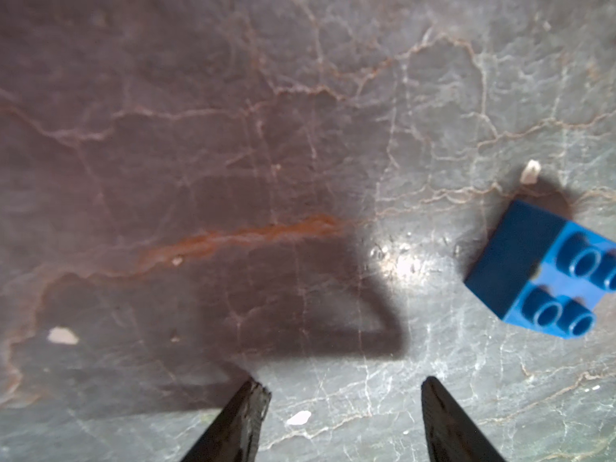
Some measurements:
Question: What is the two-direction offset between the gripper axis and the small blue square brick seen at [547, 271] (mm)? Use signs: + is left and down.
Answer: (-57, -47)

